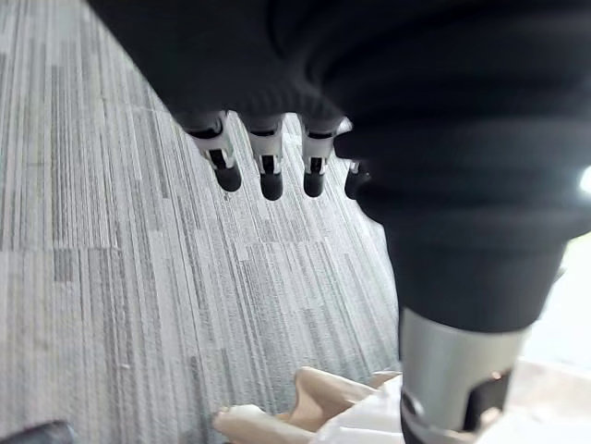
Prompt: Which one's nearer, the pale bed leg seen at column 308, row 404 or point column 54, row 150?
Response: the pale bed leg seen at column 308, row 404

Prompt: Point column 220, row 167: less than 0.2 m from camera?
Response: yes

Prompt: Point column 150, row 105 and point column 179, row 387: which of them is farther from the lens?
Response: point column 150, row 105

